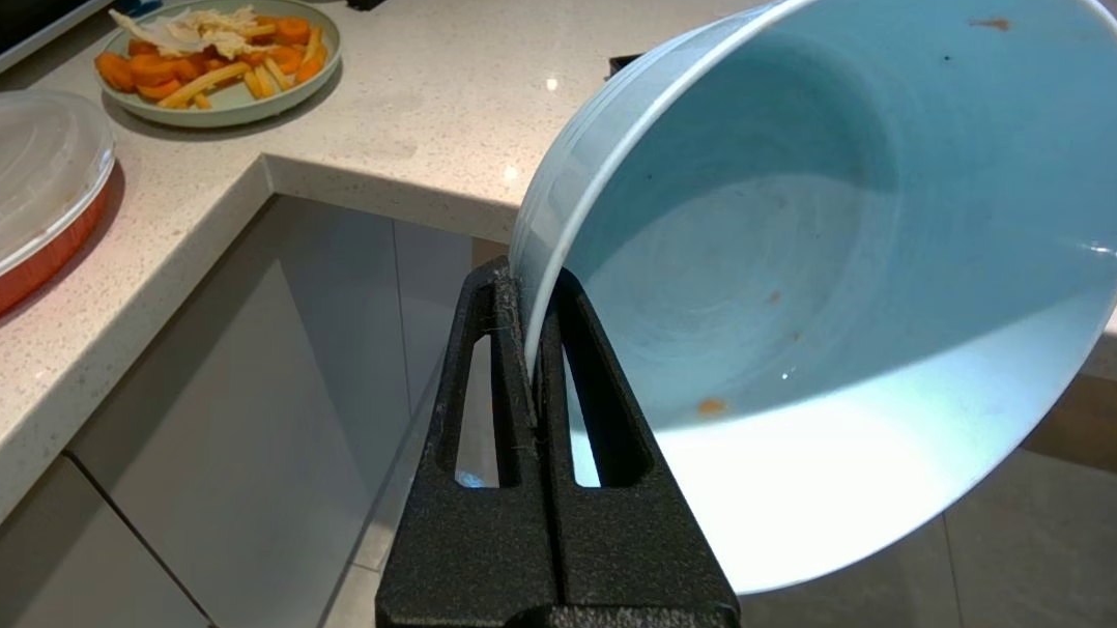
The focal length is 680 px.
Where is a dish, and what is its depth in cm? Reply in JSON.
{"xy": [233, 107], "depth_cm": 48.9}
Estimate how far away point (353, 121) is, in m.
0.53
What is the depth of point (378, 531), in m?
1.15
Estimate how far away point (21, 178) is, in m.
0.39
